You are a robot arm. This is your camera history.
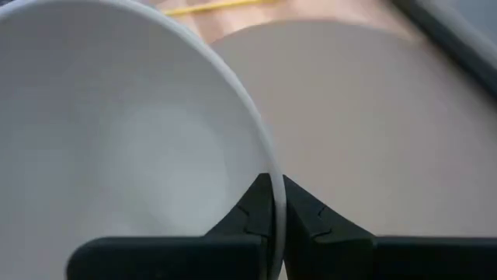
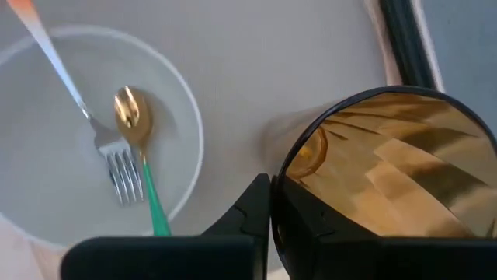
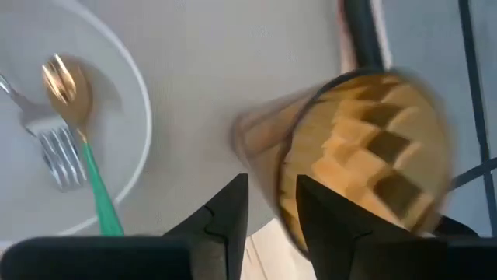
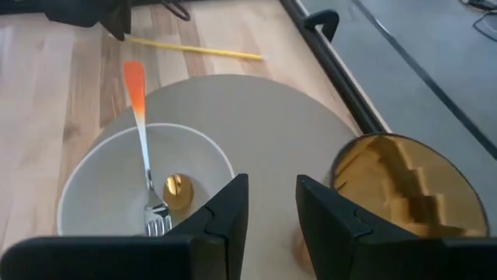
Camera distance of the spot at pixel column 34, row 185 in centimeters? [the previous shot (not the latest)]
19.9
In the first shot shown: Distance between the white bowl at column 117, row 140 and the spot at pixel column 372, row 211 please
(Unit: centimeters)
19.9
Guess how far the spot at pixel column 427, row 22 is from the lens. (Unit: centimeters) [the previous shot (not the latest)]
124.4
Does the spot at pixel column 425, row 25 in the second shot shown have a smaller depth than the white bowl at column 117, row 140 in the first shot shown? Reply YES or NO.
NO.
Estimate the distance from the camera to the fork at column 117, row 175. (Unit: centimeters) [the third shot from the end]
22.3
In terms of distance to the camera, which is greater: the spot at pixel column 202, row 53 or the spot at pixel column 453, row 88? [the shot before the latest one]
spot at pixel column 453, row 88
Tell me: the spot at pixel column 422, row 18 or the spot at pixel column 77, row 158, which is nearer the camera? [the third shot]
spot at pixel column 77, row 158
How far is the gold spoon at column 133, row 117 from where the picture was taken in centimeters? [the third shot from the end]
22.5
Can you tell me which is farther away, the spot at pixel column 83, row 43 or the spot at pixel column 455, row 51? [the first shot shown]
spot at pixel column 455, row 51
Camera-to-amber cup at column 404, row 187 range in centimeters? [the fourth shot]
17.5
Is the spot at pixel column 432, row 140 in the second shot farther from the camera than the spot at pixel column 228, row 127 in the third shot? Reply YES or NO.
NO.
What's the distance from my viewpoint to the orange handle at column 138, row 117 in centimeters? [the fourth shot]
25.1
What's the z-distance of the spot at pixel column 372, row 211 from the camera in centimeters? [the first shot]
21.2
